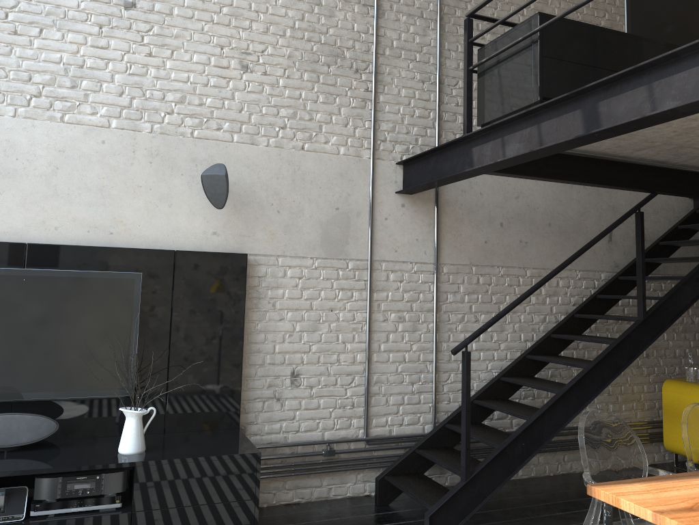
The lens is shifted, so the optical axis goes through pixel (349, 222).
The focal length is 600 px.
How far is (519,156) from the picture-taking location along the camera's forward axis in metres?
3.34

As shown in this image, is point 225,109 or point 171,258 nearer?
point 171,258

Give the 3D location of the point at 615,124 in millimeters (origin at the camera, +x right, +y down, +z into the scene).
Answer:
(1187, -442, 2697)

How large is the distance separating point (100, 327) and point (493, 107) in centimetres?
277

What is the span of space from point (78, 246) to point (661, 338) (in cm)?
507

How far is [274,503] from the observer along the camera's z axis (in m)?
4.17

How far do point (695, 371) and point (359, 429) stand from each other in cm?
310

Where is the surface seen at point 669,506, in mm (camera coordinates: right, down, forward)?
(1182, 1047, 2232)

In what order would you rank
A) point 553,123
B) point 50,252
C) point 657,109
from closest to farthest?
point 657,109 < point 553,123 < point 50,252

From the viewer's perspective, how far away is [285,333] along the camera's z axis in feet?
14.1

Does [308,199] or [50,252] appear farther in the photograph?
[308,199]

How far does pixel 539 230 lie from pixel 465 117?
5.82ft

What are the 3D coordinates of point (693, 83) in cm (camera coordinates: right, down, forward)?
(138, -56, 242)

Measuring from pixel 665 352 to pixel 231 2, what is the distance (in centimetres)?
492

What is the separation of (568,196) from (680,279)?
3.70 feet

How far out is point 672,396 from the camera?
5344mm

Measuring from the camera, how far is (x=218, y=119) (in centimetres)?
427

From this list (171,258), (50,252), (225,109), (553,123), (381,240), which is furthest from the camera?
(381,240)

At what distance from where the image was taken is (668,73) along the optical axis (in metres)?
2.53

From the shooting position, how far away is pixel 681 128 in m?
3.49

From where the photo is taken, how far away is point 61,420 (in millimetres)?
3647

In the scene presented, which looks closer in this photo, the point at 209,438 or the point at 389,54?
the point at 209,438

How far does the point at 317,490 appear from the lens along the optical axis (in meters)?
4.29
